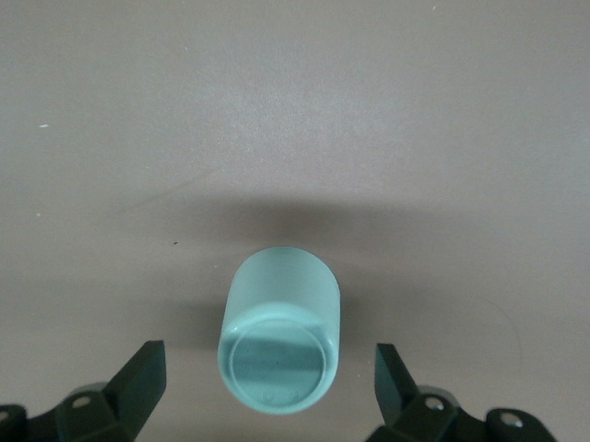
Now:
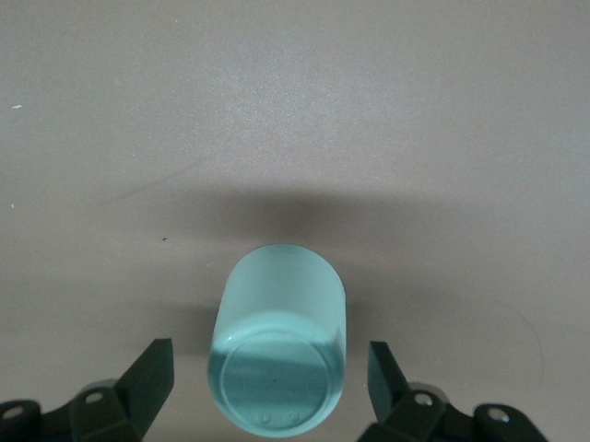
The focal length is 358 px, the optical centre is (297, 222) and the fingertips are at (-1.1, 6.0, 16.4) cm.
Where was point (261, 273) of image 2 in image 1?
[263, 271]
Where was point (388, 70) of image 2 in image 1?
[375, 90]
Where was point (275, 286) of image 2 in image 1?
[276, 282]
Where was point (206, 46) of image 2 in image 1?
[213, 70]
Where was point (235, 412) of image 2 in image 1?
[243, 391]
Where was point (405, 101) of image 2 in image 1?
[390, 117]
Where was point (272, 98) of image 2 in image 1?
[271, 116]
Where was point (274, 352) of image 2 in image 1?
[276, 337]
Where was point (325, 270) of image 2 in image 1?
[321, 269]
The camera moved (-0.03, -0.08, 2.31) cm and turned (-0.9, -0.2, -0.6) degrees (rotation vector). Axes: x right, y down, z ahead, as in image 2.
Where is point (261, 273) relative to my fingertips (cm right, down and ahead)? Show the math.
In image 1: (263, 271)
Lens distortion: small
Corrected for the turn = (263, 271) rotated by (0.9, 0.2, 0.6) degrees = (264, 265)
Shift in y = 265 - 273 = -8 px, too small to triangulate
Depth ≈ 18.7 cm
Right of the camera = (x - centre x) × depth / focal length = (261 - 297) × 18.7 / 358 = -1.9 cm
Down from the camera = (y - centre y) × depth / focal length = (273 - 222) × 18.7 / 358 = 2.7 cm
Offset = (right, down, depth) - fingertips = (-1.9, 2.7, 18.7) - (-1.1, 6.0, 16.4) = (-0.8, -3.3, 2.3) cm
Between the fingers? no
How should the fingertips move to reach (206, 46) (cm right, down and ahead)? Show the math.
In image 1: (213, 70)
Lens distortion: small
Corrected for the turn = (213, 70) rotated by (0.9, 0.2, 0.6) degrees = (215, 63)
Shift in y = 63 - 46 = 17 px
Pixels from centre = 63 - 222 = -159 px
Depth = (focal length × move down - pixels from centre × move ahead) / shift = (358 × (-0.08) - (-159) × 2.31) / 17 = (-28.64 - (-367.29)) / 17 = 338.65 / 17 = 19.9 cm
Right of the camera = (x - centre x) × depth / focal length = (206 - 297) × 19.9 / 358 = -5.1 cm
Down from the camera = (y - centre y) × depth / focal length = (46 - 222) × 19.9 / 358 = -9.8 cm
Offset = (right, down, depth) - fingertips = (-5.1, -9.8, 19.9) - (-1.1, 6.0, 16.4) = (-4.0, -15.8, 3.5) cm
Between the fingers? no
